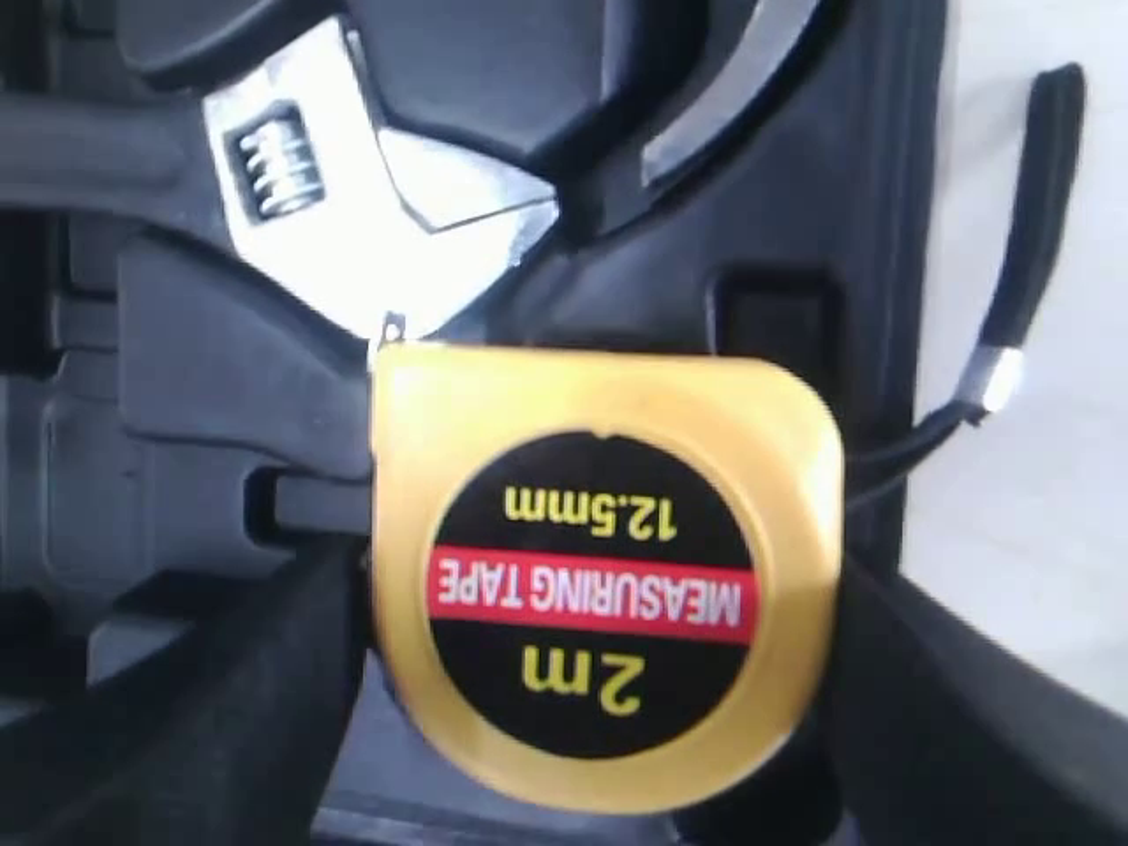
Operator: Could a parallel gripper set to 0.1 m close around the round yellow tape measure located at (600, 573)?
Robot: yes
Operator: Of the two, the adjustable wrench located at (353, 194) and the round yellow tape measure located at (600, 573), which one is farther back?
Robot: adjustable wrench
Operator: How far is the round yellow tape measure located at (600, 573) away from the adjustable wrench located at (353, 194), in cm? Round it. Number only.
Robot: 8
